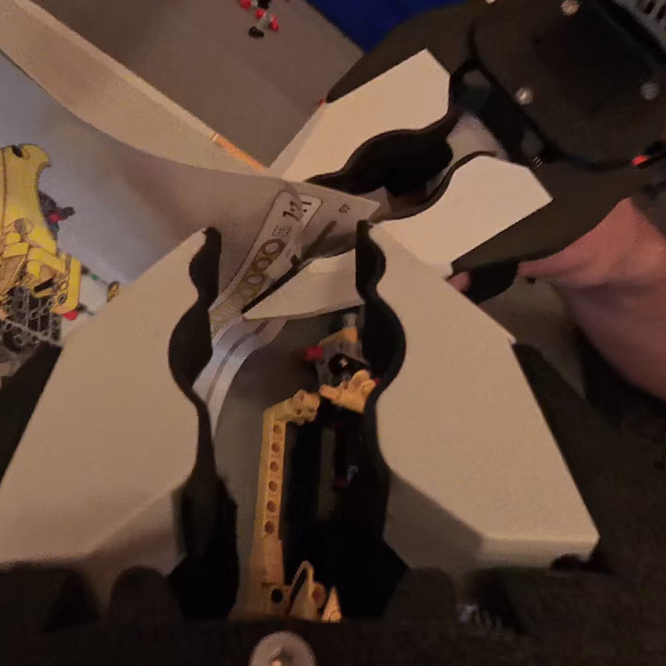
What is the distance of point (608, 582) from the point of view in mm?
66

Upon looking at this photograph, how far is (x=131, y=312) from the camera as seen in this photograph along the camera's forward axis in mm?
99

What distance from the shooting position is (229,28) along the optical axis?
0.332 metres

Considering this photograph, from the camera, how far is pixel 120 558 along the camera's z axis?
0.213 ft

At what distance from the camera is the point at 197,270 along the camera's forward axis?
114 millimetres

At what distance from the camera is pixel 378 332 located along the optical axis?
0.349ft

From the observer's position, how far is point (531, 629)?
61 mm

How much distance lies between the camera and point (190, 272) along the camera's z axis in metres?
0.111

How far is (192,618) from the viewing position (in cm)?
20.4
